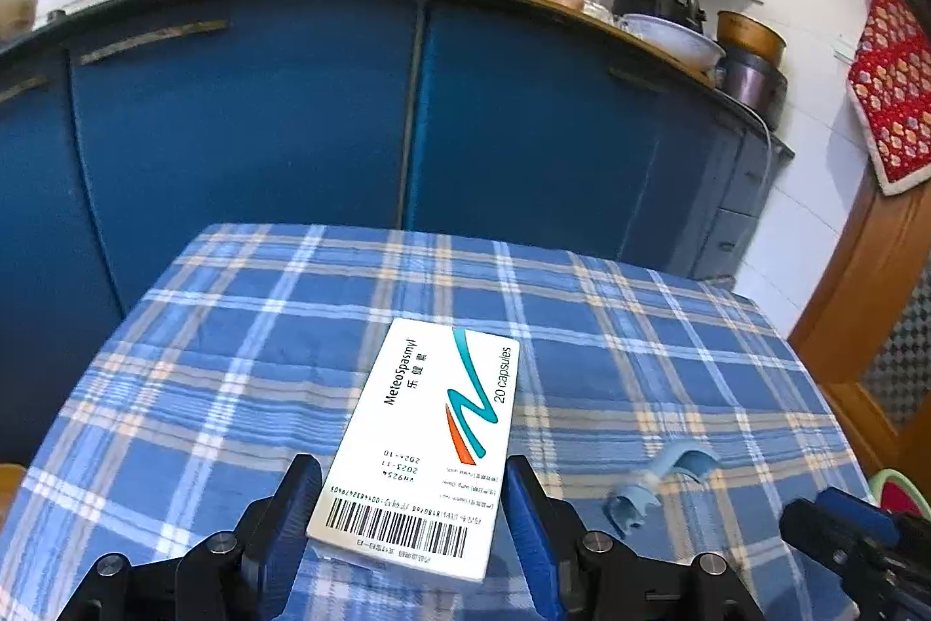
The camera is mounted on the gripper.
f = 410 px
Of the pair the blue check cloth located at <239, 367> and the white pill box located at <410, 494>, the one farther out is the blue check cloth.
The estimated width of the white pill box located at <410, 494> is 5 centimetres.
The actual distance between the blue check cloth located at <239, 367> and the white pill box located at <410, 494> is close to 14 centimetres.
